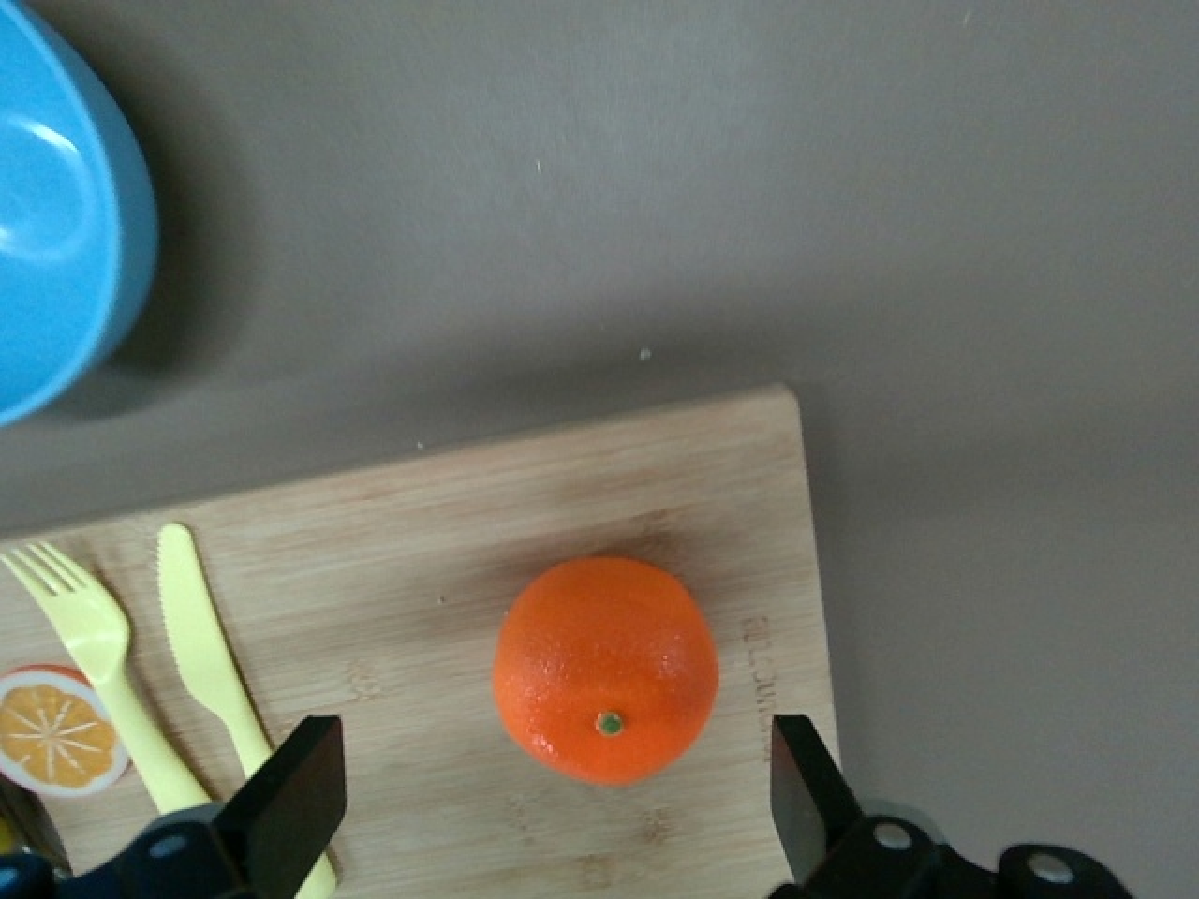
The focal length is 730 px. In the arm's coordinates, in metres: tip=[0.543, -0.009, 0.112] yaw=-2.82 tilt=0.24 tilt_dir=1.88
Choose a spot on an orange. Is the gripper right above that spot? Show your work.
Orange: at (604, 669)
Spot straight below the gripper: (573, 576)
Offset right in the image ~ 0.009 m
Offset up in the image ~ -0.020 m
Image right, in the arm's axes = (cos(yaw), sin(yaw)) = (cos(-2.82), sin(-2.82)) = (-0.949, -0.316)
Image up, in the arm's axes = (-sin(yaw), cos(yaw)) = (0.316, -0.949)
Move = offset right * image right + offset up * image up = 0.009 * (-0.949, -0.316) + (-0.020) * (0.316, -0.949) = (-0.015, 0.016) m
Goal = tip + move = (0.543, -0.009) + (-0.015, 0.016) = (0.528, 0.007) m
Distance to move = sqrt((-0.015)**2 + 0.016**2) = 0.022 m
Lined up (within 0.02 m)? 0.022 >= 0.02, so no
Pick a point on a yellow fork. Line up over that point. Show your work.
Yellow fork: at (85, 639)
Spot straight below the gripper: (573, 576)
Offset right in the image ~ -0.183 m
Offset up in the image ~ -0.034 m
Image right, in the arm's axes = (cos(yaw), sin(yaw)) = (cos(-2.82), sin(-2.82)) = (-0.949, -0.316)
Image up, in the arm's axes = (-sin(yaw), cos(yaw)) = (0.316, -0.949)
Move = offset right * image right + offset up * image up = -0.183 * (-0.949, -0.316) + (-0.034) * (0.316, -0.949) = (0.163, 0.090) m
Goal = tip + move = (0.543, -0.009) + (0.163, 0.090) = (0.706, 0.081) m
Distance to move = sqrt(0.163**2 + 0.090**2) = 0.186 m
Already lined up (within 0.02 m)? 0.186 >= 0.02, so no
